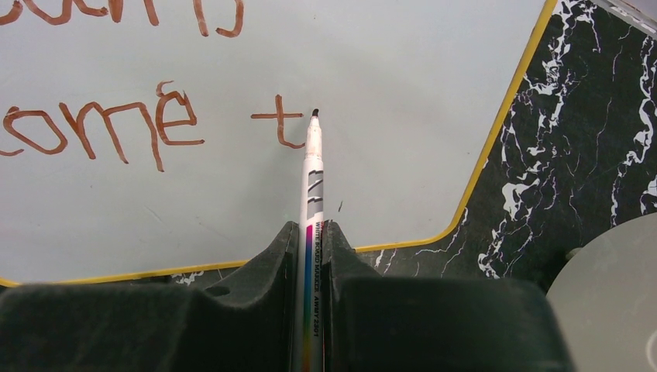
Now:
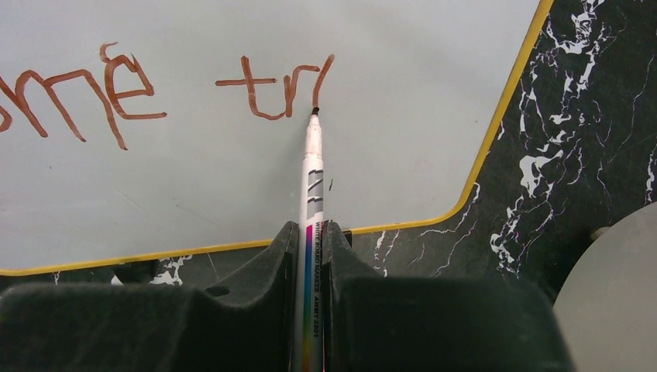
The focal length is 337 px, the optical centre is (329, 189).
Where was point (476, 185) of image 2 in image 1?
[465, 209]
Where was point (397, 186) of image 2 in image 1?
[398, 208]
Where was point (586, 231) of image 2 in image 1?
[562, 251]
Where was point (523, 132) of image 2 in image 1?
[504, 161]
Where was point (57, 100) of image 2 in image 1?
[111, 127]
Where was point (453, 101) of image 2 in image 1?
[449, 135]
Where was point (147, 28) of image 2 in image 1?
[200, 70]
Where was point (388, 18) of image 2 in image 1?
[399, 68]
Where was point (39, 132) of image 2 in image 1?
[88, 155]
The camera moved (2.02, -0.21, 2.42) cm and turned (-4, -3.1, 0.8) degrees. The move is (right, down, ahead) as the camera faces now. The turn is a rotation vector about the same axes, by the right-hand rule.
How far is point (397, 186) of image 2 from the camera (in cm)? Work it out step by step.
In image 1: (398, 208)
Lens distortion: small
Without the rotation = (398, 208) rotated by (4, 3.1, -0.8) degrees = (417, 183)
Disparity in x = 417 - 397 = 20 px
Pixels from centre = 417 - 329 = 88 px
Depth = (focal length * move right - pixels from centre * move ahead) / disparity = (337 * 2.02 - 88 * 2.42) / 20 = (680.74 - 212.96) / 20 = 467.78 / 20 = 23.4 cm
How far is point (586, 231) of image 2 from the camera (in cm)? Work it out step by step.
In image 1: (562, 251)
Lens distortion: small
Without the rotation = (562, 251) rotated by (4, 3.1, -0.8) degrees = (588, 225)
Disparity in y = 225 - 231 = -6 px, too small to triangulate
Depth ~ 31.6 cm
